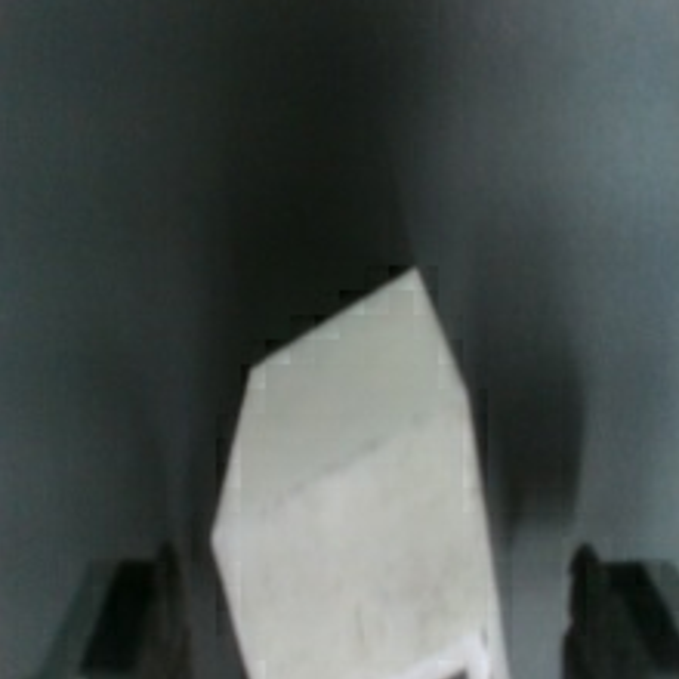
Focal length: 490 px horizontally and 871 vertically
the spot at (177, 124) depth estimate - 3 in.
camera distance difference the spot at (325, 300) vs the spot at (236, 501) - 1 in.
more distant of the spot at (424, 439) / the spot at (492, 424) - The spot at (492, 424).
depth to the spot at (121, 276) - 3 in.
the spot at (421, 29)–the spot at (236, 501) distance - 2 in.
